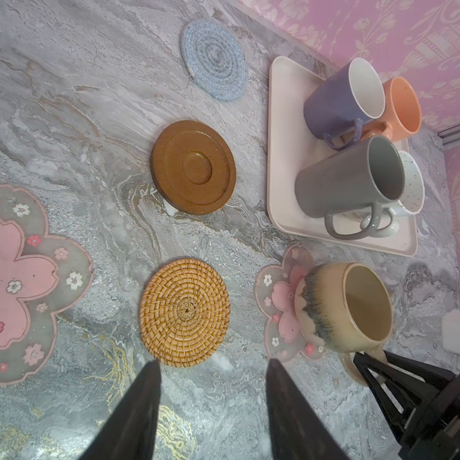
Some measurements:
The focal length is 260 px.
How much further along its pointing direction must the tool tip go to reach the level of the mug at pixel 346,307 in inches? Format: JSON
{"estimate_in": 5.9}

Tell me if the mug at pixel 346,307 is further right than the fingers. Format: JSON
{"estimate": true}

